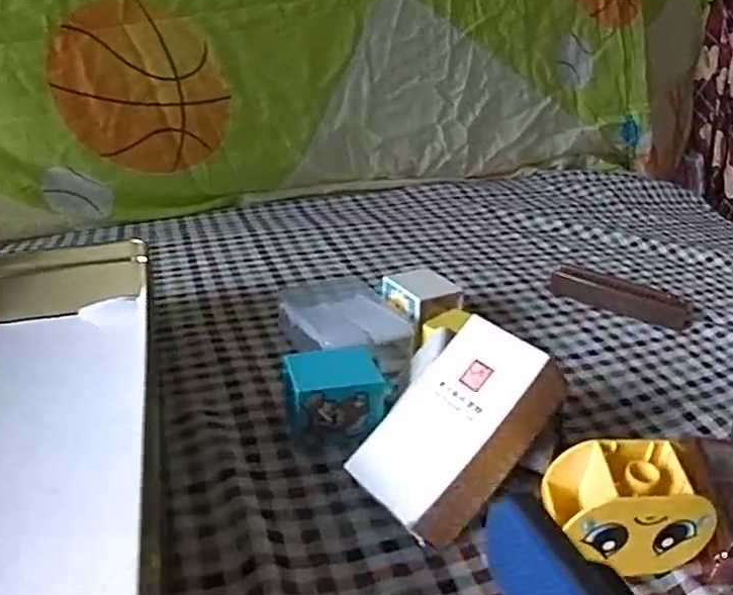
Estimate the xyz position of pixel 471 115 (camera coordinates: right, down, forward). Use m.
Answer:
(0.117, -0.190, 0.631)

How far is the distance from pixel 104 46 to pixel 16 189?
0.149 metres

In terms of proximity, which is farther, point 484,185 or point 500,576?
point 484,185

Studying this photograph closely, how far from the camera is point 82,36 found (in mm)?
432

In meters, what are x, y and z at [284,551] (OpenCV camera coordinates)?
(-0.026, 0.089, 0.204)

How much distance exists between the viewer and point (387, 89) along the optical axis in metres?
0.580

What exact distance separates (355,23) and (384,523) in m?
0.463

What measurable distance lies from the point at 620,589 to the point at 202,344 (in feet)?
0.963

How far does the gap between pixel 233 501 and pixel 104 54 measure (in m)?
0.393

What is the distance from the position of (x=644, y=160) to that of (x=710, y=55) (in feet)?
0.796

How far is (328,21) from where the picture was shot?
526mm

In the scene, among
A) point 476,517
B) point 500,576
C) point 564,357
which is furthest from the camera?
point 564,357

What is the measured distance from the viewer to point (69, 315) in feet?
1.173

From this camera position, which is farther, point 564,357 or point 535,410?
point 564,357

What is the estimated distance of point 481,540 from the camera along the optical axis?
0.216 metres

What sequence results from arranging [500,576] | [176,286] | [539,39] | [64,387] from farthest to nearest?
[539,39], [176,286], [64,387], [500,576]

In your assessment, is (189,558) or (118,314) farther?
(118,314)

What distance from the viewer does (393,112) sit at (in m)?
0.592

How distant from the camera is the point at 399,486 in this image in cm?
20.9

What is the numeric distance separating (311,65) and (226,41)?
3.24 inches

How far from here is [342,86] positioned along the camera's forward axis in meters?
0.557

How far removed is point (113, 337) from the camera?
33.5 centimetres

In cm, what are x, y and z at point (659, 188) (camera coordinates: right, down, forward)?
(34.3, -12.4, 65.0)
